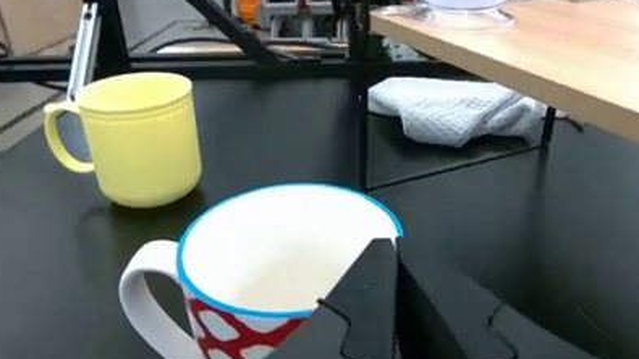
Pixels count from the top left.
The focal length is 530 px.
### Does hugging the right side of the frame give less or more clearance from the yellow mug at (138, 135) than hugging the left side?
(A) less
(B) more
B

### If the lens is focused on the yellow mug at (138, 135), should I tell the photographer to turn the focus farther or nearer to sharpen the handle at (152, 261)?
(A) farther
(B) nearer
B

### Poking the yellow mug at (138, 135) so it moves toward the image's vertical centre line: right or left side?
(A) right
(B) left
B

